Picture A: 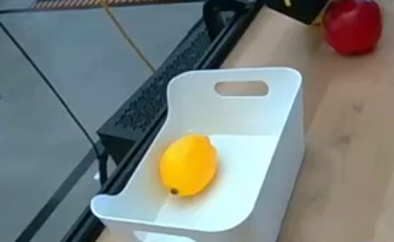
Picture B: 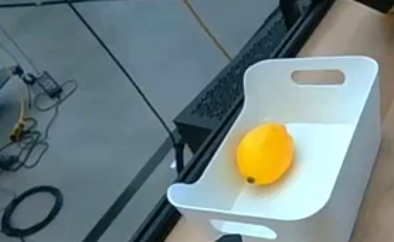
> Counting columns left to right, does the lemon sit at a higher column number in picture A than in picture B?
No.
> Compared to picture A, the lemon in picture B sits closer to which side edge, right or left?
Right.
